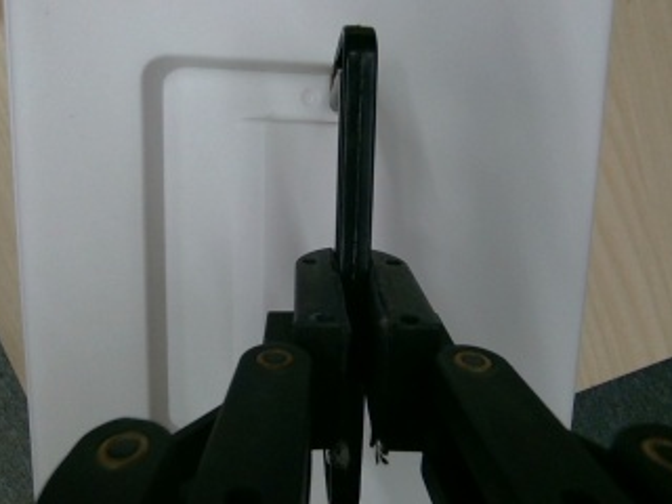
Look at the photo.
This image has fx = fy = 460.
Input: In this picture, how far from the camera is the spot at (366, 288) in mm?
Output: 96 mm
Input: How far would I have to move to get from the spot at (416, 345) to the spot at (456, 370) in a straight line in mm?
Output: 8 mm
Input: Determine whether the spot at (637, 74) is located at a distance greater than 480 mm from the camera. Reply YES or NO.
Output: NO
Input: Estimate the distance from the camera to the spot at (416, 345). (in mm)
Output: 78 mm
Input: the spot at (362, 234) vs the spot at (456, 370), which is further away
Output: The spot at (362, 234)
